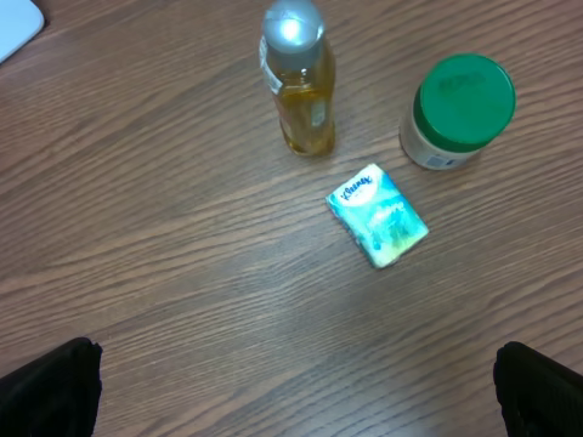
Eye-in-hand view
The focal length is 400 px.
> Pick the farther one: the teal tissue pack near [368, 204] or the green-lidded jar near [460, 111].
The teal tissue pack.
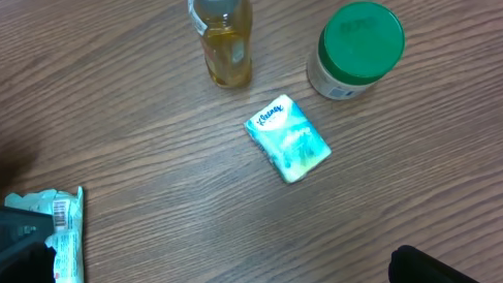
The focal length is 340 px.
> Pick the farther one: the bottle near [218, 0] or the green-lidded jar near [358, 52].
The green-lidded jar.
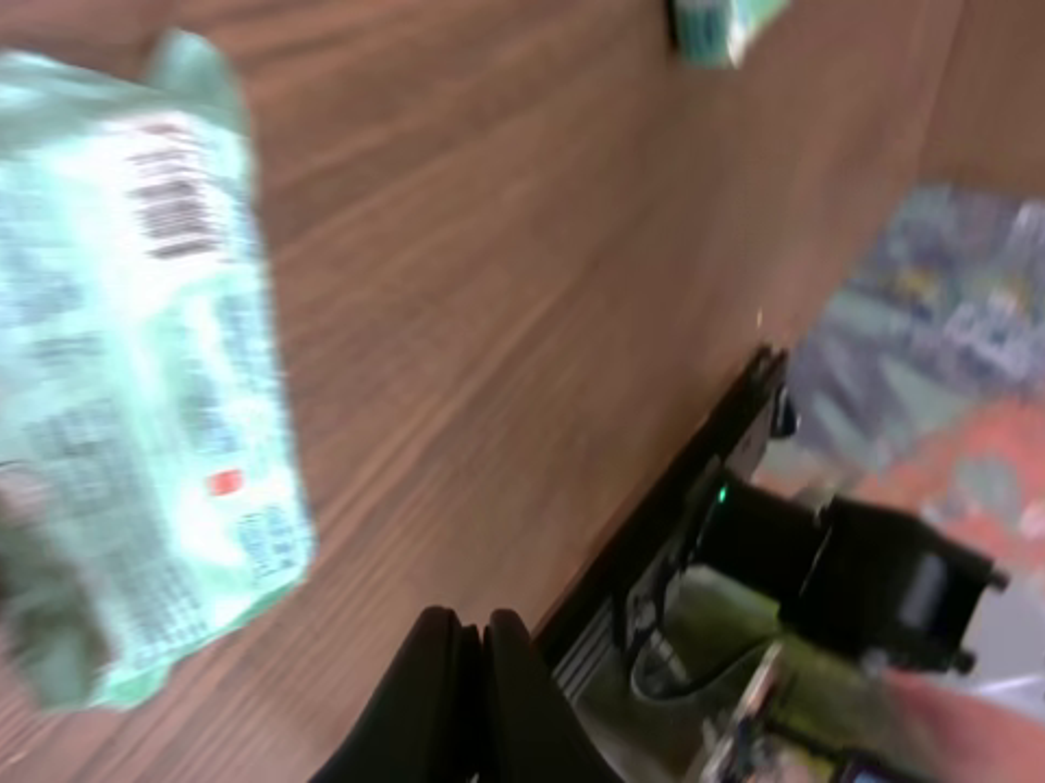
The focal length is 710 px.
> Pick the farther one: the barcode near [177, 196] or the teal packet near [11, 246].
The barcode.
